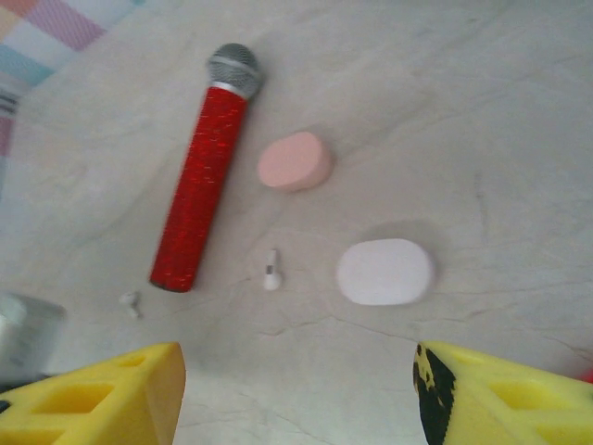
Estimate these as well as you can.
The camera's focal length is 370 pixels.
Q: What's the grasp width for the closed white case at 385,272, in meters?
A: 0.040 m
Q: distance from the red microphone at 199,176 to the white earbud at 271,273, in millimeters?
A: 111 mm
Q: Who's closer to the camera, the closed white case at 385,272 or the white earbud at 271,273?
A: the closed white case
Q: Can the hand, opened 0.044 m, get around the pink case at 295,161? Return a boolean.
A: false
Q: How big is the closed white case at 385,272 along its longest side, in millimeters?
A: 60 mm
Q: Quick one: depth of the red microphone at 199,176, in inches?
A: 12.7 in
